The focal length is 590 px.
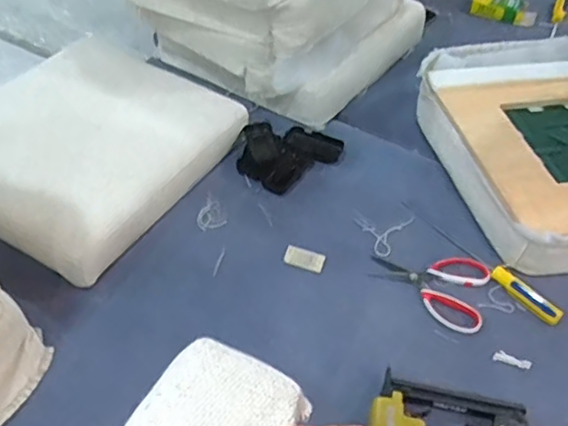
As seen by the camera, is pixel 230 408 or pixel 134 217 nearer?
pixel 230 408

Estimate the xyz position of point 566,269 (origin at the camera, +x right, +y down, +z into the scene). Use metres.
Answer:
(0.435, 0.087, 0.907)

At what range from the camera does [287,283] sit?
0.92m

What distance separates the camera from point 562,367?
0.82 m

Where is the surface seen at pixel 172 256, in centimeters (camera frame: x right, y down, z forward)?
(-18.0, 7.0, 93.8)

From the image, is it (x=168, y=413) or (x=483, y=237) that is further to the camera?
(x=483, y=237)

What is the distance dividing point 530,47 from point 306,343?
2.537 ft

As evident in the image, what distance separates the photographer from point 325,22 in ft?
3.50

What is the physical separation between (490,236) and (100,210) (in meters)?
0.63

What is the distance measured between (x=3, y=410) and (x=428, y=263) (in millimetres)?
644

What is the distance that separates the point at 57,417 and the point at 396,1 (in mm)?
1069

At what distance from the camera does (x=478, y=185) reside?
99.4 centimetres

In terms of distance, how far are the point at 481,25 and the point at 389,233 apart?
0.78 metres

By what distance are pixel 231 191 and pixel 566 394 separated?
596 mm

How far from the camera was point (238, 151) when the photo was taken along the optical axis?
3.455ft

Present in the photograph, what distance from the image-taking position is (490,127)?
1023mm

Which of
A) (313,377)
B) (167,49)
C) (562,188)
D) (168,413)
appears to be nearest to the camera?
(168,413)

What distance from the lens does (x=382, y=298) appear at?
35.38 inches

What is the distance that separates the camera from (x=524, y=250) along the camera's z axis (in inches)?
36.21

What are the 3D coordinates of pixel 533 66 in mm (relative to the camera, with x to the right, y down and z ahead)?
(494, -290, 1164)

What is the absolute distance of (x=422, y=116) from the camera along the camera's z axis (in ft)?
3.71

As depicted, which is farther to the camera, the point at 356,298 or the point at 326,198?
the point at 326,198

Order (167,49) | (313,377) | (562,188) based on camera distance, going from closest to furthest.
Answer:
(313,377) < (562,188) < (167,49)
